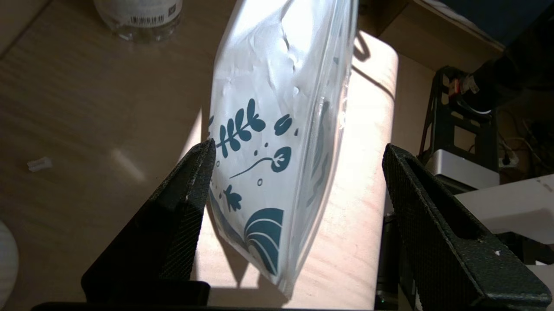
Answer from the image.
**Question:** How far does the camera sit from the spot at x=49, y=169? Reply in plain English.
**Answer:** 188 millimeters from the camera.

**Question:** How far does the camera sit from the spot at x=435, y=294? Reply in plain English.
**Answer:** 78 millimeters from the camera.

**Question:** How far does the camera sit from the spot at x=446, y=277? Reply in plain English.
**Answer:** 74 millimeters from the camera.

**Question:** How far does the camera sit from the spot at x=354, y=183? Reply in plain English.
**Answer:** 269 millimeters from the camera.

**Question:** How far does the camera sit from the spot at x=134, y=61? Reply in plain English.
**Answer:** 234 millimeters from the camera.

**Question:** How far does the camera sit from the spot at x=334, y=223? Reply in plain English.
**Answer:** 248 millimeters from the camera.

